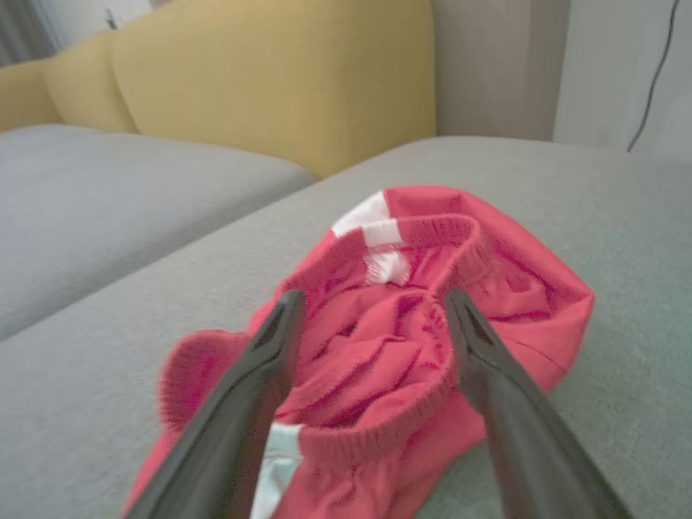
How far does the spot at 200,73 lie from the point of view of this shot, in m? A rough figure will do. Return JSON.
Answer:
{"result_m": 0.90}
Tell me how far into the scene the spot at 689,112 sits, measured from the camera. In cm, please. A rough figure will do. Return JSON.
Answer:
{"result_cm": 73}
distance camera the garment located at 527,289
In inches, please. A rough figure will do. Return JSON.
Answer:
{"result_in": 6}
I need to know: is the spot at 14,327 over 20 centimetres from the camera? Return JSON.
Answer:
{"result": true}
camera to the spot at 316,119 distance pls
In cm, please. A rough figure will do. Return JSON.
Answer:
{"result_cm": 68}
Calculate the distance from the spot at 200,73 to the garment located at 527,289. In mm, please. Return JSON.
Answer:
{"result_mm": 983}
